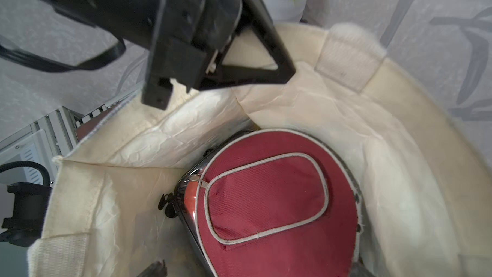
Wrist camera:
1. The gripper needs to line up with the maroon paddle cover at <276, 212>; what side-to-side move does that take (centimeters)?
2.5 centimeters right.
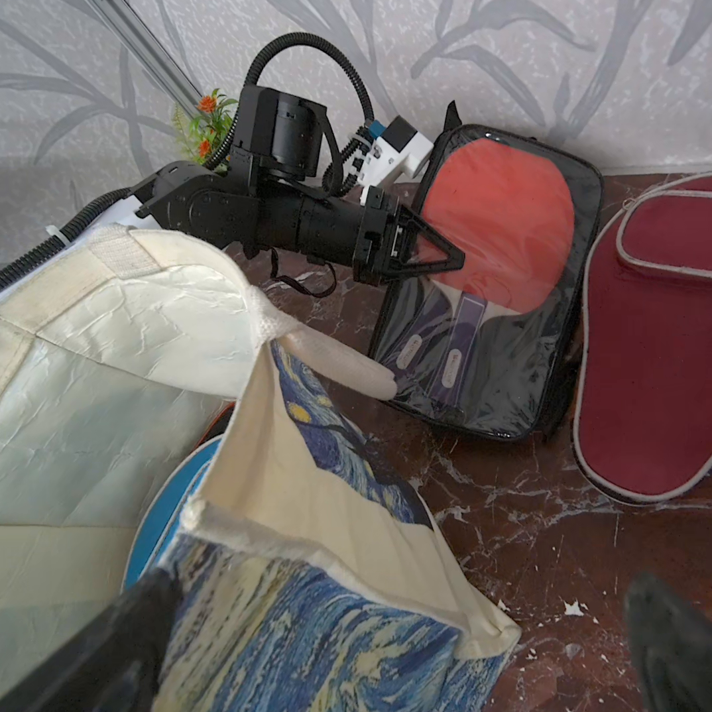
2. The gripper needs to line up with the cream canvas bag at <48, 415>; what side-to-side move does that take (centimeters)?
25.3 centimeters left.
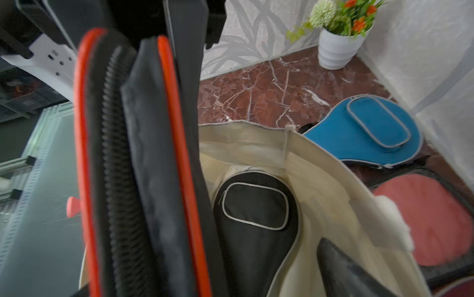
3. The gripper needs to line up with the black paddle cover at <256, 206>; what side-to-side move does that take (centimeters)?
5.4 centimeters right.
